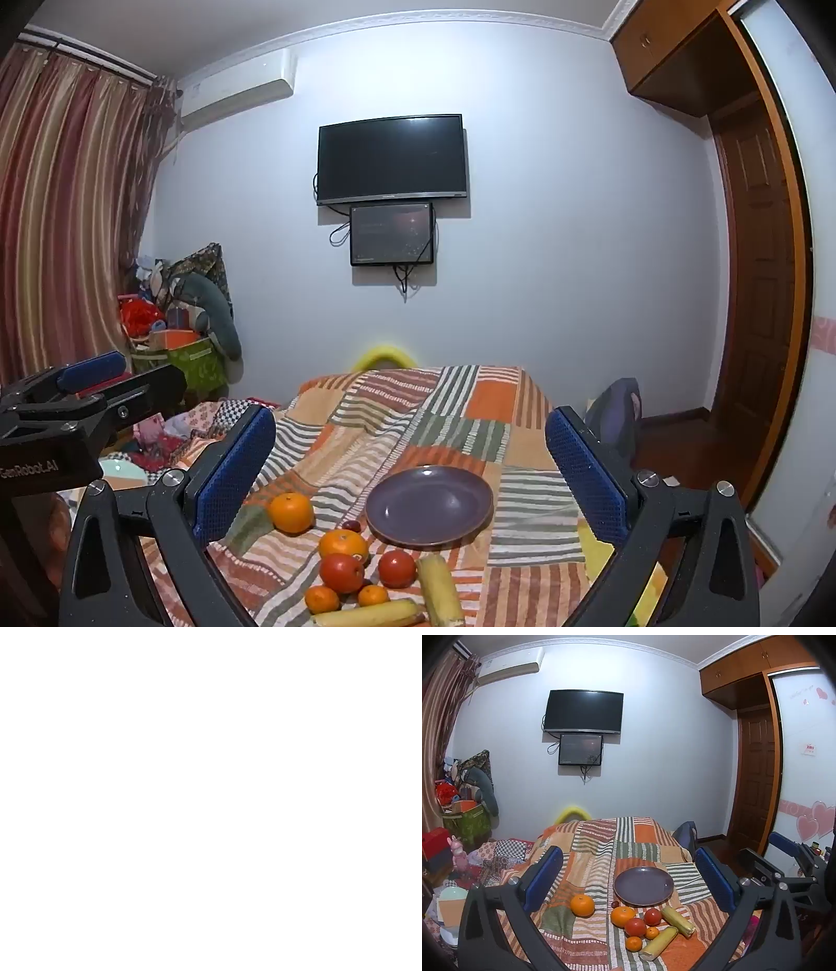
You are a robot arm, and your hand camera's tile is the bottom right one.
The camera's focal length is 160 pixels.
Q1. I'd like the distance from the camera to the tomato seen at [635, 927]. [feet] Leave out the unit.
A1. 0.9

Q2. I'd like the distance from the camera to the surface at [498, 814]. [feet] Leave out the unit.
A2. 4.1

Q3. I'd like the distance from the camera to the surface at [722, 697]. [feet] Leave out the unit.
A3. 4.8

